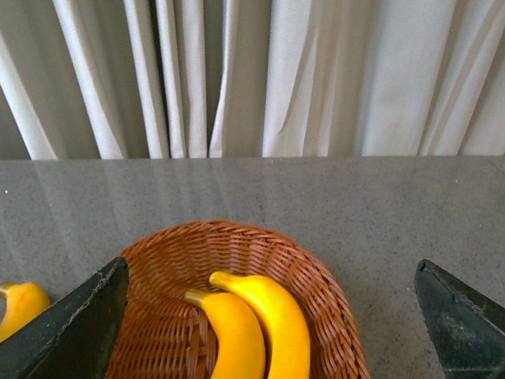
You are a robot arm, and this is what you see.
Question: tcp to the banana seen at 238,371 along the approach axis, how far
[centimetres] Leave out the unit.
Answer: 7.3

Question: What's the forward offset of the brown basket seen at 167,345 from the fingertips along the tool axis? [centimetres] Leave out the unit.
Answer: 12.2

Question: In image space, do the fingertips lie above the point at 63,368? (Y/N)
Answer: Y

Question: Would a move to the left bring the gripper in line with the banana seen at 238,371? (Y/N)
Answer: Y

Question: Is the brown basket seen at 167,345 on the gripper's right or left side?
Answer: left

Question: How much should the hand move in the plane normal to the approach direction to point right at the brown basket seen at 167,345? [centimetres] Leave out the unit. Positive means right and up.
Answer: -7.7, -20.6

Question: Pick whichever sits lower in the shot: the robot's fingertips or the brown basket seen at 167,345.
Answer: the brown basket seen at 167,345

